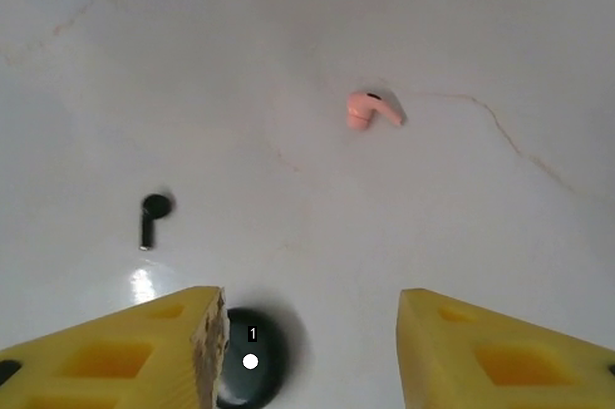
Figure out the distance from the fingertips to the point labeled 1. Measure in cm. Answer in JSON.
{"estimate_cm": 16.3}
